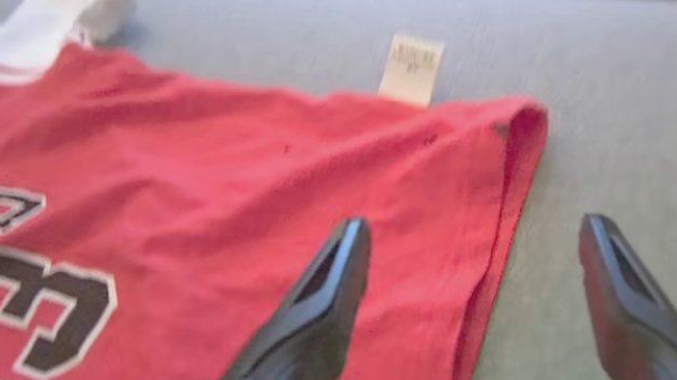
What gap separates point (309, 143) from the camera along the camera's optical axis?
0.870 ft

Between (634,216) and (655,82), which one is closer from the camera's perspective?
(634,216)

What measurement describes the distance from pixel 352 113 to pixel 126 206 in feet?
0.36

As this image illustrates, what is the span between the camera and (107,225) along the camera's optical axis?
263 mm

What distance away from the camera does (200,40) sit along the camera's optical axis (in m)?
0.38

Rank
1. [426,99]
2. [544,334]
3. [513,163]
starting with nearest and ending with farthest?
[544,334], [513,163], [426,99]

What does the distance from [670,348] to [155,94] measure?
0.947 feet

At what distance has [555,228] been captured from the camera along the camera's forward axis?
0.21m

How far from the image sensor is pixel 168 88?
1.022 feet

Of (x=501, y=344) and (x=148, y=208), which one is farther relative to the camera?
(x=148, y=208)

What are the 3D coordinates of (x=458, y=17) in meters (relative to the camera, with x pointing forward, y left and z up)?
(0.332, -0.076, 0.111)

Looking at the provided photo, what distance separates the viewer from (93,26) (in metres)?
0.40

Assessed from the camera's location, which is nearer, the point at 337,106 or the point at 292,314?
the point at 292,314

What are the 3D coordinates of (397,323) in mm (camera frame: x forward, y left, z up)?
(194, -22, -49)

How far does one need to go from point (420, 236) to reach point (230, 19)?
25.1 cm

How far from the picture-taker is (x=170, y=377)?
205 mm

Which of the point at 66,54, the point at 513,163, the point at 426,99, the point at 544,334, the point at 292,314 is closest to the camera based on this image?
the point at 292,314

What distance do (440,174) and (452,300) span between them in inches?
2.26

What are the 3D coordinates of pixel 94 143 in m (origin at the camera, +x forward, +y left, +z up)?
(0.310, 0.124, 0.024)

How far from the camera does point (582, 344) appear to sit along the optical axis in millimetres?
176

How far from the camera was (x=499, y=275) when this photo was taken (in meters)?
0.20

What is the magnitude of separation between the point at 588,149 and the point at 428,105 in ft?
0.27

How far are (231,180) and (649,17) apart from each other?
0.851 ft
